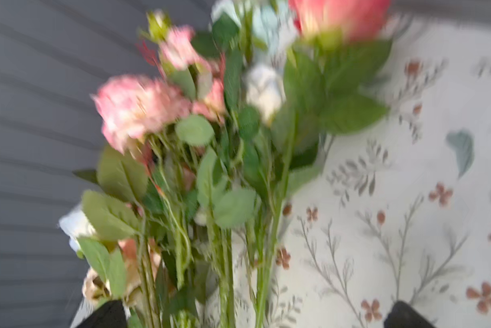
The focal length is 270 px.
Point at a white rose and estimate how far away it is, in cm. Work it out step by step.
Location: (266, 97)
Endpoints: (249, 70), (279, 108)
Size in pixels = √((279 − 249)² + (108 − 70)²) = 48 px
True size ≈ 4.4 cm
Depth = focal length × true size / size in pixels = 270 × 4.4 / 48 = 24.8 cm
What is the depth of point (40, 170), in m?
0.433
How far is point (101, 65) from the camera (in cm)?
41.3
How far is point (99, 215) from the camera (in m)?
0.234
